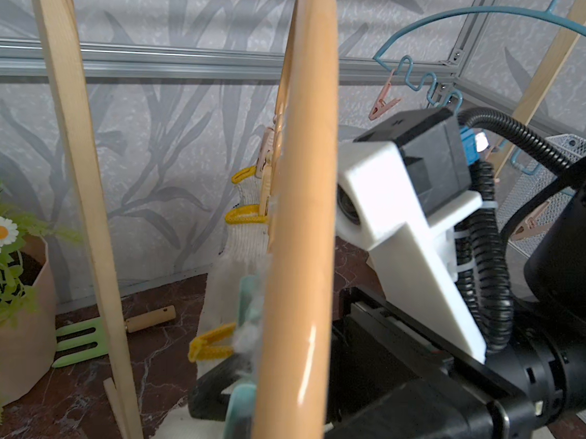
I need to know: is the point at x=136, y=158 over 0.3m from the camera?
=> Yep
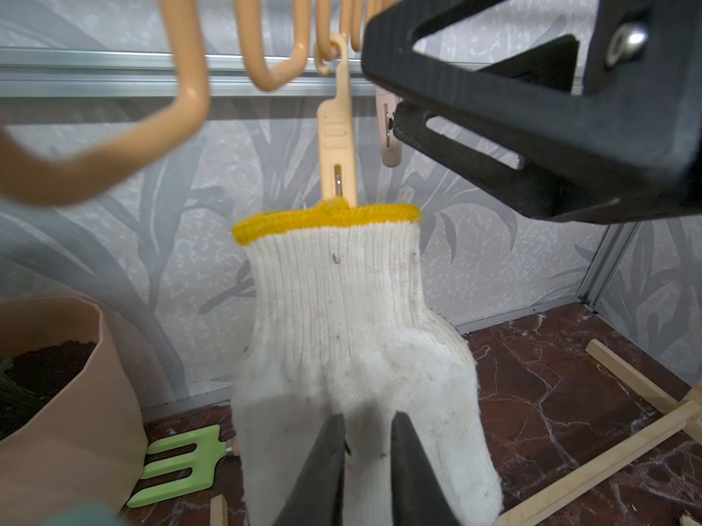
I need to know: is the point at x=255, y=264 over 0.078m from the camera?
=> Yep
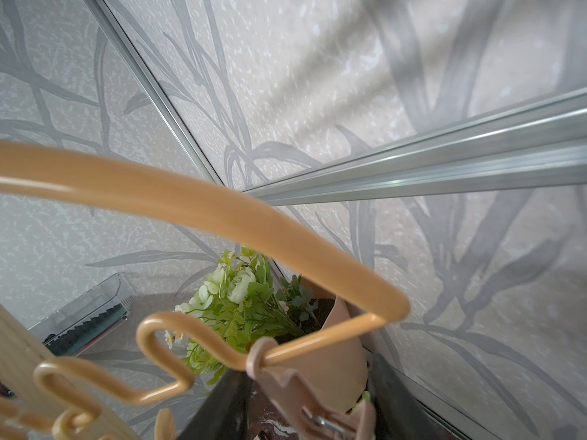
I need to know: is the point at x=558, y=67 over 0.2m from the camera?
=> Nope
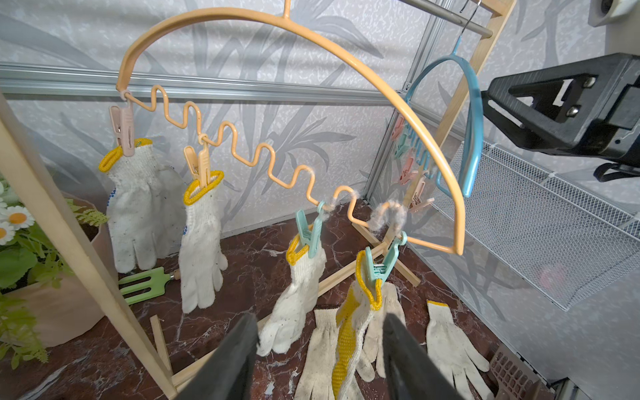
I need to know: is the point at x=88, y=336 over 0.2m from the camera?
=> Yep
